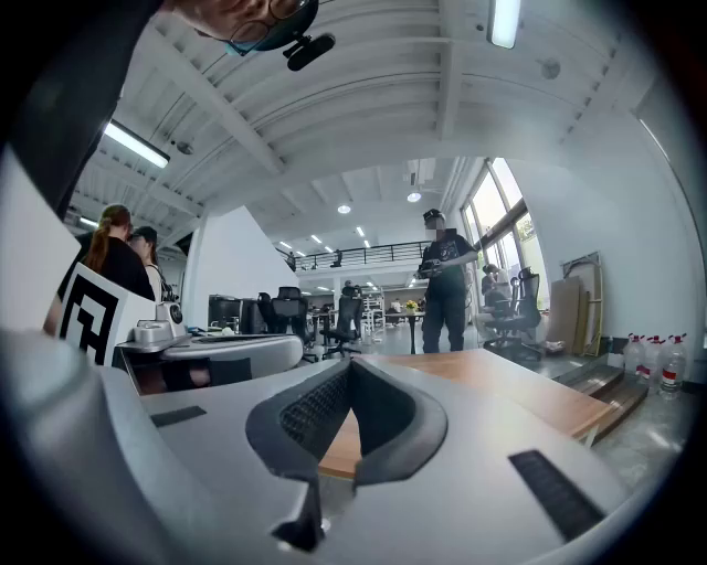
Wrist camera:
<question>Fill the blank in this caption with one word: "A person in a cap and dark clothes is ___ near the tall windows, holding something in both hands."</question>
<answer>standing</answer>
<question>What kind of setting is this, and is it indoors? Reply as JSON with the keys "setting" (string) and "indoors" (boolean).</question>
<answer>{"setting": "open workspace", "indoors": true}</answer>
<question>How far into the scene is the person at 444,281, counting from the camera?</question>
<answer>Estimated at 4.5 feet.</answer>
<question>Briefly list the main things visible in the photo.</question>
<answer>people, office chairs, wooden tabletop, clear bottles, windows, ceiling lights</answer>
